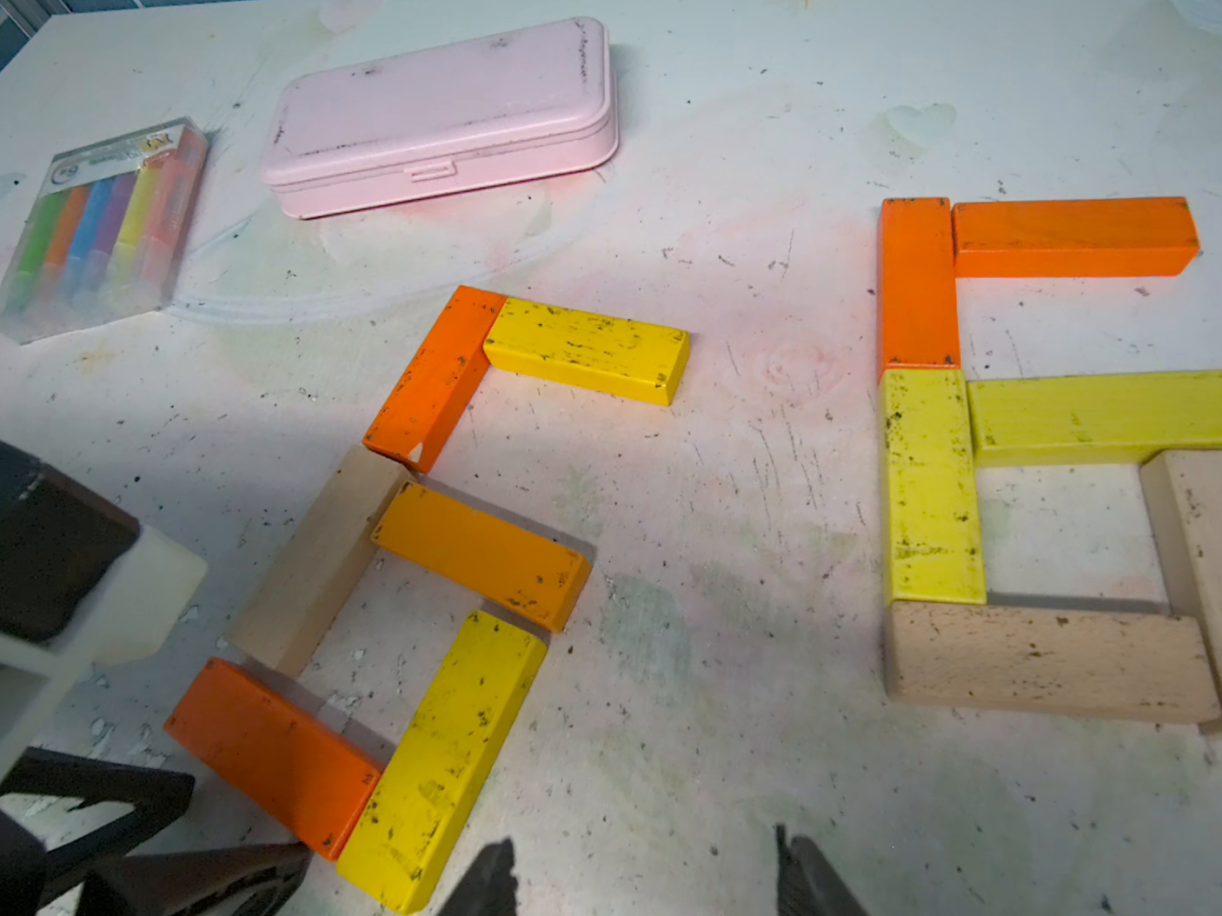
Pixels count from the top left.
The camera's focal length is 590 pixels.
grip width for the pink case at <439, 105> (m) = 0.09
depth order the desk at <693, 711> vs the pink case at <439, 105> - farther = pink case
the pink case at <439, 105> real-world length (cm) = 20
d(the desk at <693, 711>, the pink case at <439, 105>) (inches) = 13
